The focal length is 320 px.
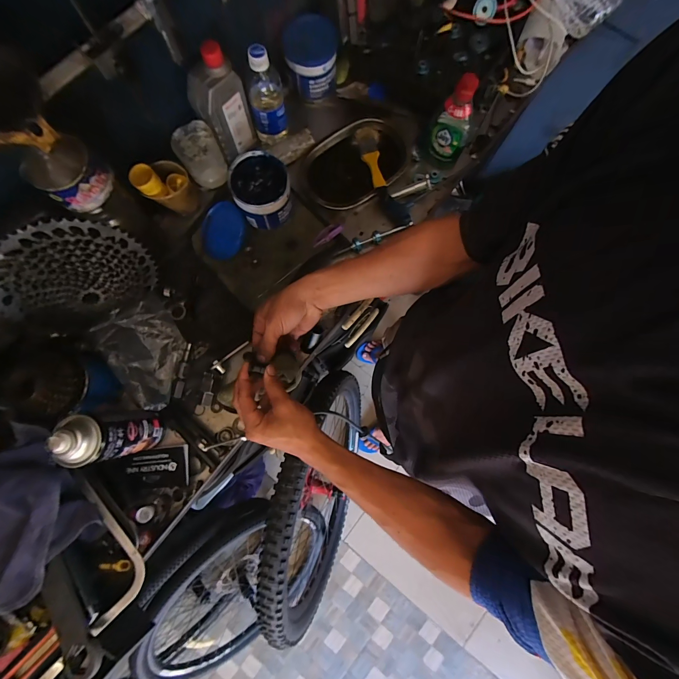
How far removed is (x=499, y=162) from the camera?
100.1 cm

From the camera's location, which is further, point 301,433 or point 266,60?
point 266,60

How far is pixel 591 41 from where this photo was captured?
656mm

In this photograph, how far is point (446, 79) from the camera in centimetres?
61.5

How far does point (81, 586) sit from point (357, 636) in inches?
49.18

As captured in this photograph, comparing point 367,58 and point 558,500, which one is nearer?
point 558,500

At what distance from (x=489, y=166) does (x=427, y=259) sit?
2.752 feet

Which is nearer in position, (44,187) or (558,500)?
(558,500)

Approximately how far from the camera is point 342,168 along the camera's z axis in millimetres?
616

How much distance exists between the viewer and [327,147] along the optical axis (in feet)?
2.058

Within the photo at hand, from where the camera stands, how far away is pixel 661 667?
0.494 ft

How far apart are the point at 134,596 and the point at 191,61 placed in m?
0.762

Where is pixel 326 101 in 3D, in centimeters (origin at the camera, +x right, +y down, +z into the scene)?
(-2.8, -50.0, 66.4)

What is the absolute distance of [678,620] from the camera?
0.146 metres

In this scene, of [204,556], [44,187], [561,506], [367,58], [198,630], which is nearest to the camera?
[561,506]

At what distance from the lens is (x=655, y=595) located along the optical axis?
15.3 cm

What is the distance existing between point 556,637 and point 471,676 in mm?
1569

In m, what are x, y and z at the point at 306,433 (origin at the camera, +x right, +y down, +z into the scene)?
(-0.042, 0.120, 0.403)

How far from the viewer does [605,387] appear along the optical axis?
17.3 cm

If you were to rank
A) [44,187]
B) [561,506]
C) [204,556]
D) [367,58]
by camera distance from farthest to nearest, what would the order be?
[204,556]
[367,58]
[44,187]
[561,506]

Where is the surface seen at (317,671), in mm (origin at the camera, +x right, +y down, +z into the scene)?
(-87, 1304, 1241)

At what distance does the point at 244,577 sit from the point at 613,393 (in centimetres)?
122.9

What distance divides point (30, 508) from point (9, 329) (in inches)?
11.61
